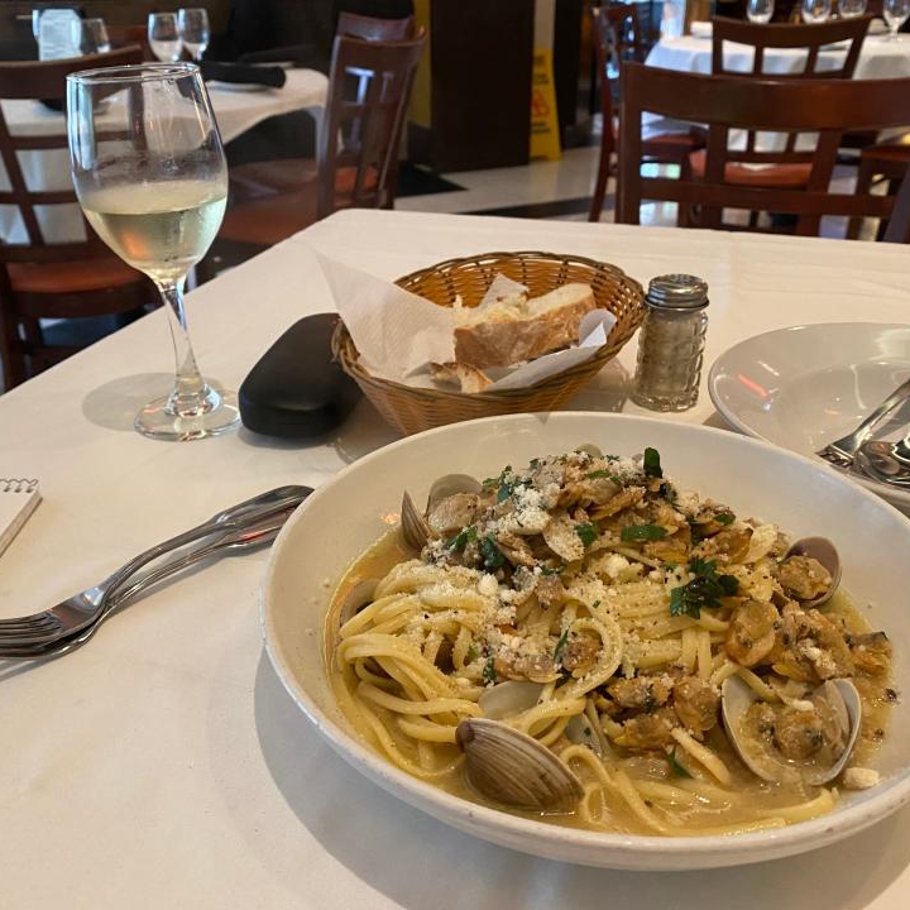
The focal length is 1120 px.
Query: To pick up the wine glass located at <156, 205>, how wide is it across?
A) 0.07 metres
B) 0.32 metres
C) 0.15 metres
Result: A)
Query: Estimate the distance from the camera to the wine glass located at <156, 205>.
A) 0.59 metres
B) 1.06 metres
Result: A)
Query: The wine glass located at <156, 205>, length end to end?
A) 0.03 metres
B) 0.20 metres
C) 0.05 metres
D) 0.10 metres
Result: B)
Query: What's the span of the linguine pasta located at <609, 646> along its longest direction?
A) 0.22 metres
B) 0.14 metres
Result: A)
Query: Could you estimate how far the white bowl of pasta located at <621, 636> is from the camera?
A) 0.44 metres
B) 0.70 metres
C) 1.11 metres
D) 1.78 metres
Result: A)
